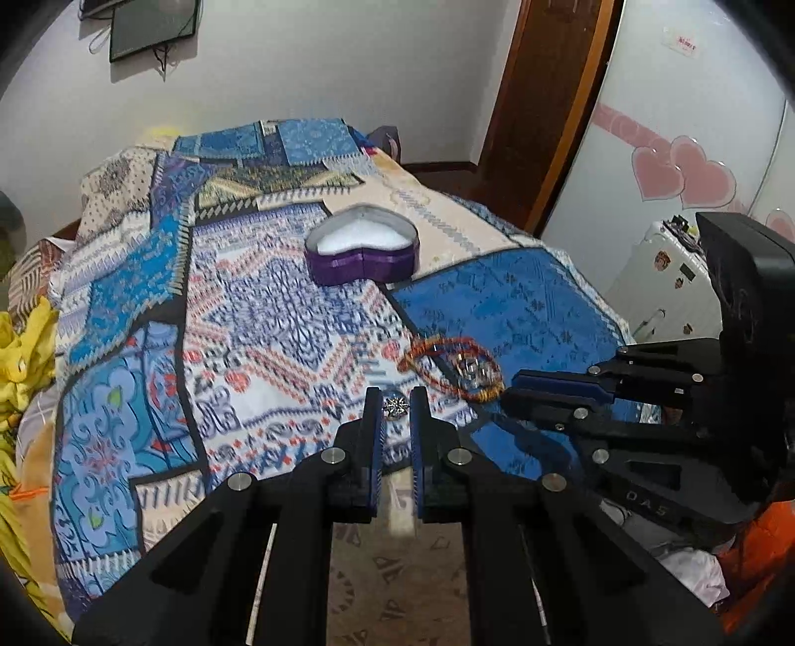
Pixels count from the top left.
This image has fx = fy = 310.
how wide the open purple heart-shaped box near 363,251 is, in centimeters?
9.9 cm.
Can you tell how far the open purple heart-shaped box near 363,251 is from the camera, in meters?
0.249 m.
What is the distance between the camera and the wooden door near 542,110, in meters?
1.426 m.
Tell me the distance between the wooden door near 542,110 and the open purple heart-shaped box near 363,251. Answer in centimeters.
196.3 cm.
